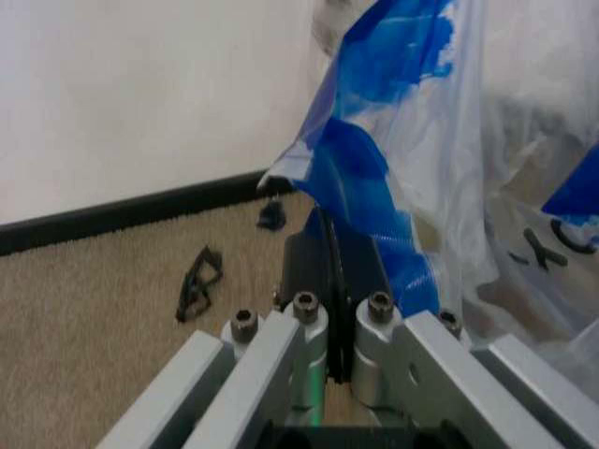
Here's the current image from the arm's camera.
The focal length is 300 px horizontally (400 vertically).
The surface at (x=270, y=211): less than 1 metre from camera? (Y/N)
Y.
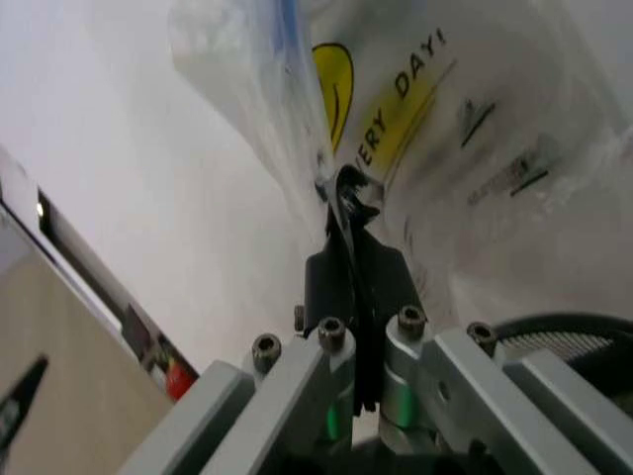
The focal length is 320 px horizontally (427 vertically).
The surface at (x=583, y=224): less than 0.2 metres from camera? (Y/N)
N.
